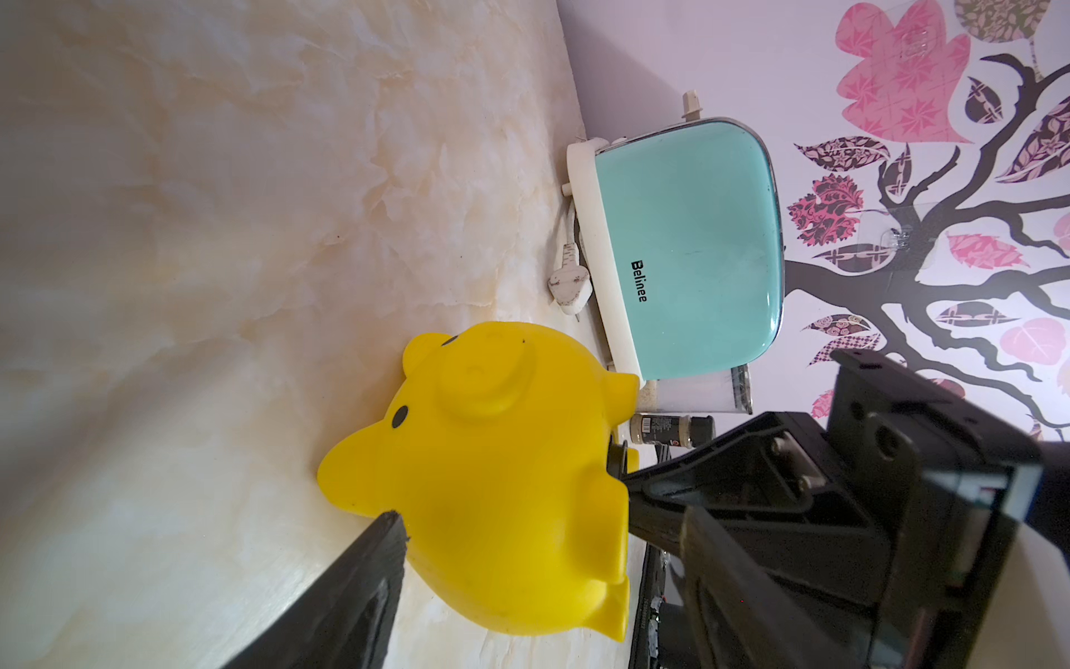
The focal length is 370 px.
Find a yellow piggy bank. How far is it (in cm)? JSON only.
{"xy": [492, 492], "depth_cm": 11.8}
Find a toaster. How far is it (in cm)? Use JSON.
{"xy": [687, 248], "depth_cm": 38.3}
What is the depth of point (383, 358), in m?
0.173
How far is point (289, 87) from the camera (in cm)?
14.6
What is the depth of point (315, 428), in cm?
14.1
